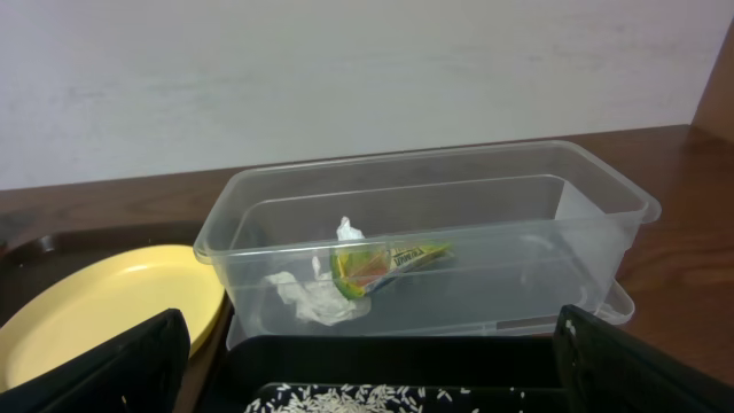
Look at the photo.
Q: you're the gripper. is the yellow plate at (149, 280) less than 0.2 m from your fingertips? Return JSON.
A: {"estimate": false}
